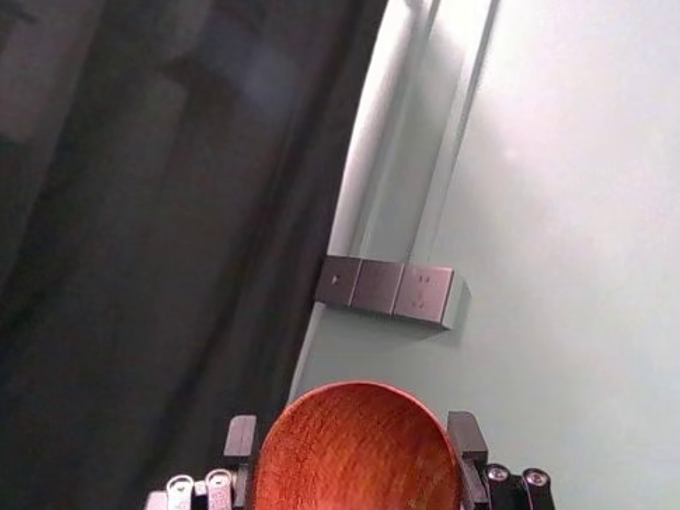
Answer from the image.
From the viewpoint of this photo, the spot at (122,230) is eighty-four centimetres away.
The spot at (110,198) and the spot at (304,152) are thirty-six centimetres apart.
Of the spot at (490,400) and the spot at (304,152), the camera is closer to the spot at (490,400).
